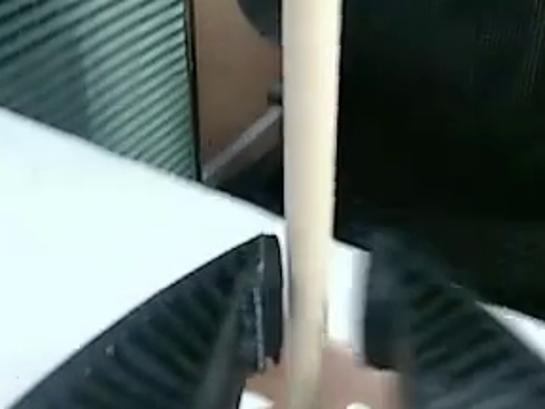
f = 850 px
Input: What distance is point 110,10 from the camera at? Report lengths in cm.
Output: 106 cm
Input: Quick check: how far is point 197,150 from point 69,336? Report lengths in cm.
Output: 97 cm
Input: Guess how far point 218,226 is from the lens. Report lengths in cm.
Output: 41 cm
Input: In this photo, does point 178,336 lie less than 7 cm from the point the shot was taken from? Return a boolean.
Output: False
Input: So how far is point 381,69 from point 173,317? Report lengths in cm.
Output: 51 cm
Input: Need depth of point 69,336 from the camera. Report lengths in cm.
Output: 36 cm
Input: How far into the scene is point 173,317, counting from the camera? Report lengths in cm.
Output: 11 cm
